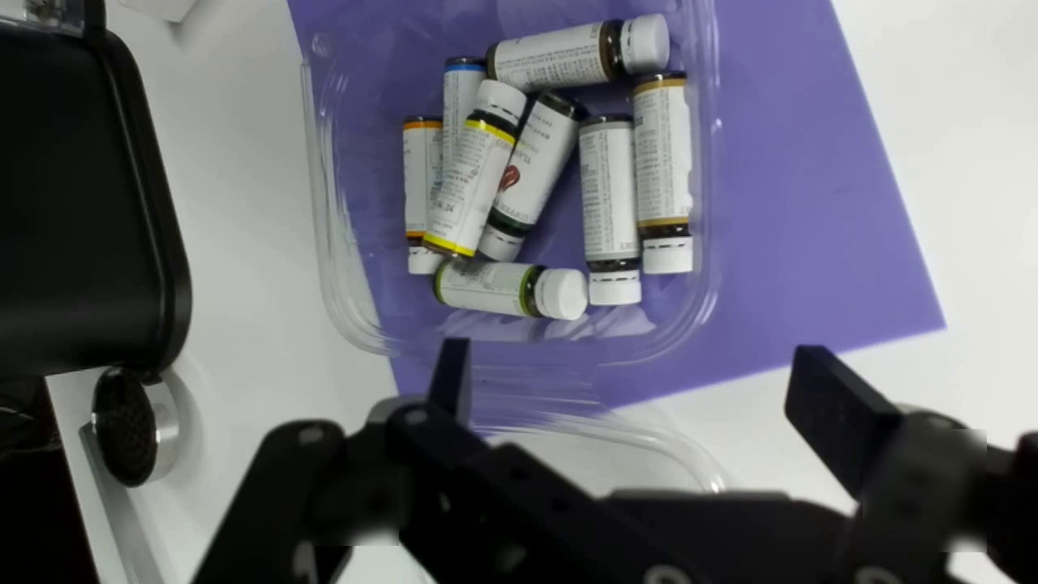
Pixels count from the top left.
With axes x right, y up, z forward, give the vector in mm that goes from the camera to the bottle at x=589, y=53. (27, 99, 244)
Estimate the camera-relative 3D coordinates of the lid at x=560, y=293. Units: mm. Axes: x right, y up, z forward. (16, 1, 248)
